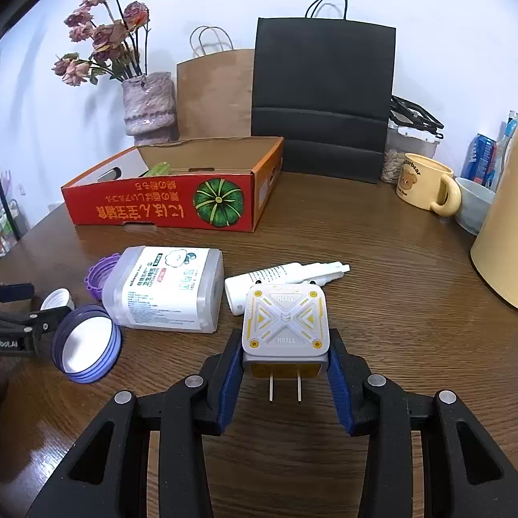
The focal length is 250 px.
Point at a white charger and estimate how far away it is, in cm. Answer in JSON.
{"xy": [285, 330], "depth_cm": 10.5}
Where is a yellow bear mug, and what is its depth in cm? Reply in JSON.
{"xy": [427, 186], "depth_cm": 32.7}
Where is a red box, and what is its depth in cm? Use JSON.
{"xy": [221, 182], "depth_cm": 22.6}
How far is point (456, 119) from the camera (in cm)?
37.6
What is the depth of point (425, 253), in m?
0.255
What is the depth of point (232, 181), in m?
0.224
